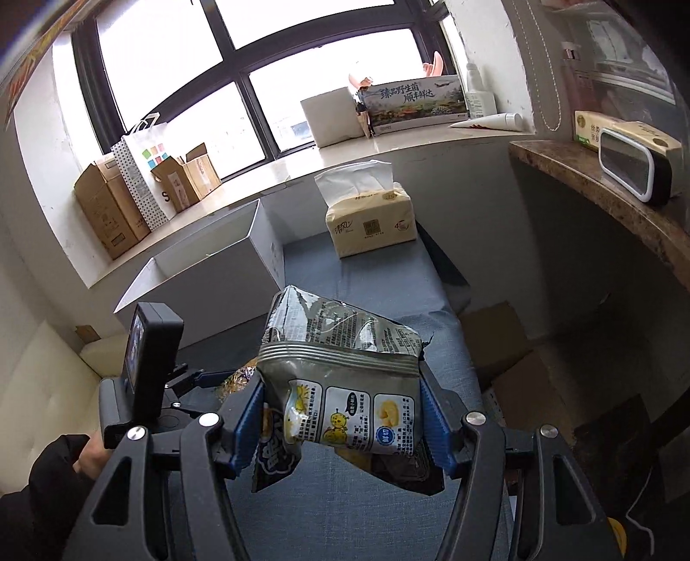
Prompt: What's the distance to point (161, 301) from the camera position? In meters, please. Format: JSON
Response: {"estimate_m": 0.333}

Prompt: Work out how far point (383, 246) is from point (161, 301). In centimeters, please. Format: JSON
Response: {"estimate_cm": 35.9}

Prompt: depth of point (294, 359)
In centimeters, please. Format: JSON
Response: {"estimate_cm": 9.8}

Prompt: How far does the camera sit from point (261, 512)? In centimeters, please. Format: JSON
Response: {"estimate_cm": 17.1}

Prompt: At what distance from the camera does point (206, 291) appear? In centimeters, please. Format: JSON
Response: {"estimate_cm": 34.4}

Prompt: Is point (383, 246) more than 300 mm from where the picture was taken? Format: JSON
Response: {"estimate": true}

